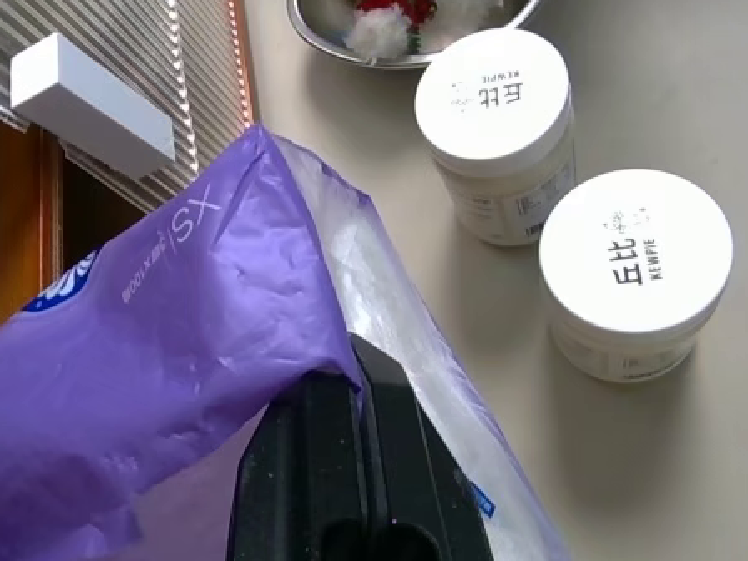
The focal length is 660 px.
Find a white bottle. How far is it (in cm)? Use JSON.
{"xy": [493, 96], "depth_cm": 24.1}
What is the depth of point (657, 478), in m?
0.242
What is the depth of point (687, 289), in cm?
19.8
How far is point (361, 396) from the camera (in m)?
0.090
